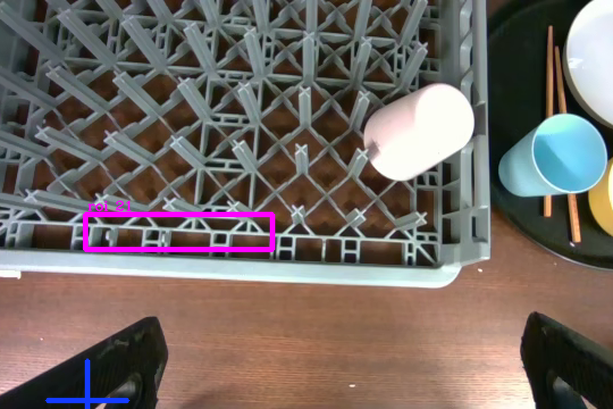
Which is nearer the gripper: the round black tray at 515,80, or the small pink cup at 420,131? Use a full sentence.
Measured against the round black tray at 515,80 and the small pink cup at 420,131, the gripper tips sit closer to the small pink cup.
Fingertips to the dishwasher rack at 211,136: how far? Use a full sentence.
The dishwasher rack at 211,136 sits 344 mm from the gripper's fingertips.
